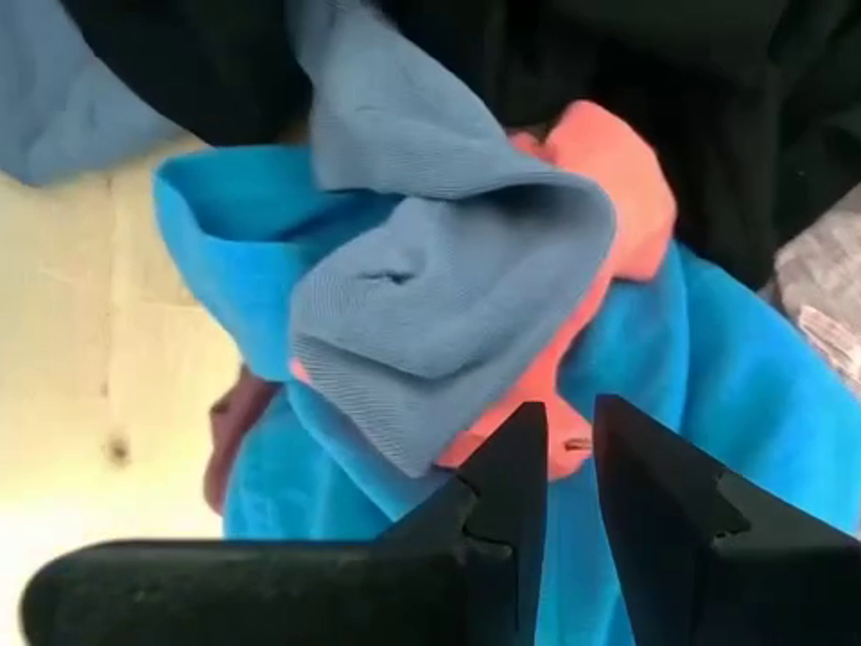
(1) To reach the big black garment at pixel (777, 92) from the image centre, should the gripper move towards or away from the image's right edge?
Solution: towards
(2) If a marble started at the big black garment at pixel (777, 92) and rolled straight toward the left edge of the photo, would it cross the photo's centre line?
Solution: yes
